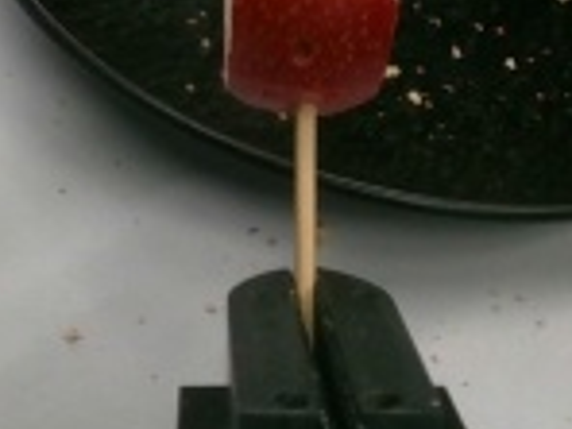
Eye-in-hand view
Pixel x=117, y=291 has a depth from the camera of 6.3 inches.
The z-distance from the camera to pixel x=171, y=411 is 5.7 inches.
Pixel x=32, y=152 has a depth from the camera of 7.0 inches.
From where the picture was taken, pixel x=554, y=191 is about 6.8 inches away.
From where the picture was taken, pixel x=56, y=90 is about 7.5 inches away.
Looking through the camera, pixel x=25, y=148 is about 7.0 inches away.
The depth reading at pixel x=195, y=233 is 6.8 inches.
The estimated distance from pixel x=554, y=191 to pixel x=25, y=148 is 4.3 inches.
